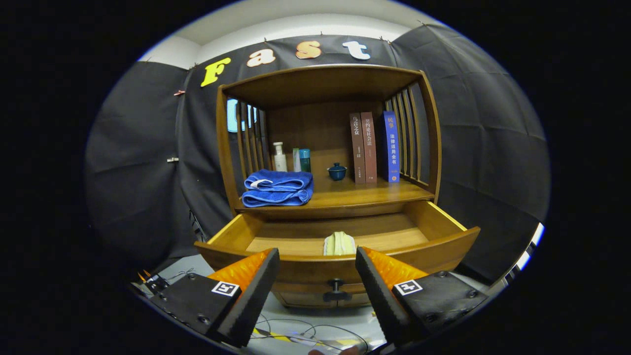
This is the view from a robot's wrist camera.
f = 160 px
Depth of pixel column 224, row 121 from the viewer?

In this image, the depth of pixel column 224, row 121 is roughly 0.341 metres.

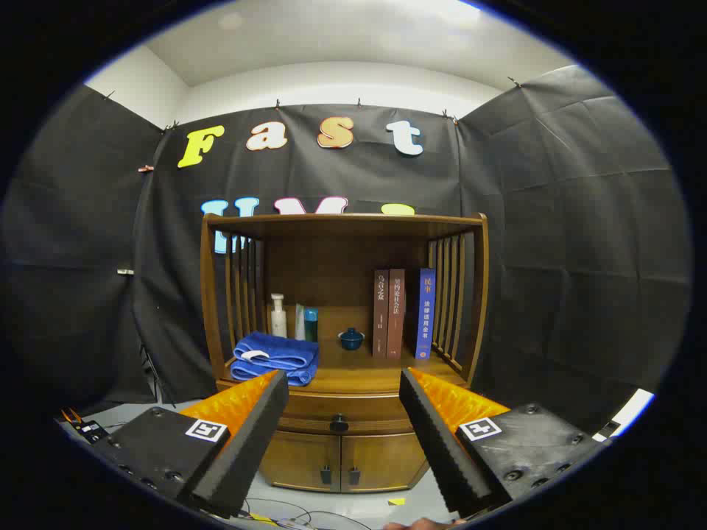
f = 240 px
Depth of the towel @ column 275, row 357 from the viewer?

In this image, the depth of the towel @ column 275, row 357 is roughly 0.462 metres.

